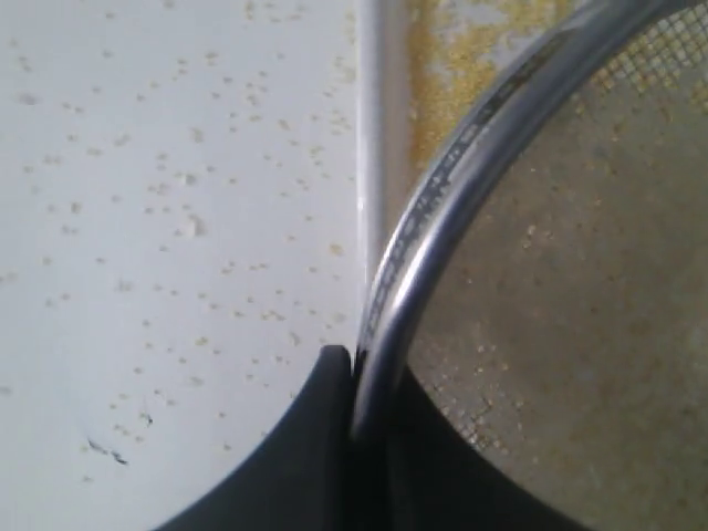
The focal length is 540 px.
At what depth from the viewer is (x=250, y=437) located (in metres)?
0.19

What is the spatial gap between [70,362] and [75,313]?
0.02m

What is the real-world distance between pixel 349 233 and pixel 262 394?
62 mm

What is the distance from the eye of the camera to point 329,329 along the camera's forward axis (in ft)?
0.61

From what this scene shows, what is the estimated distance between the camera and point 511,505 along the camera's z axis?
63mm

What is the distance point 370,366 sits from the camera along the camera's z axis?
8.8 cm

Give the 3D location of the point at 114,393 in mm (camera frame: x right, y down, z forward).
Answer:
(-79, 50, 182)

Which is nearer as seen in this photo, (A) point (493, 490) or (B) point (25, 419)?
(A) point (493, 490)

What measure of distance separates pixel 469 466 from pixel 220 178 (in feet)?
0.44

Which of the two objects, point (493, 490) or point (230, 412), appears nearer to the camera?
point (493, 490)

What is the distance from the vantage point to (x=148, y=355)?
182mm

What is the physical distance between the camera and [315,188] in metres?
0.18

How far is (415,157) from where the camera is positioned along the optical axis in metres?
0.18

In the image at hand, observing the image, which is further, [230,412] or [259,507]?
[230,412]

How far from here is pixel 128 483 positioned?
18.3cm

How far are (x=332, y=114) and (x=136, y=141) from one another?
6.5 cm

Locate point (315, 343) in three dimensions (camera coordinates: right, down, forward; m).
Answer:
(-0.012, 0.035, 0.186)

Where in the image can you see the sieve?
[444, 198]
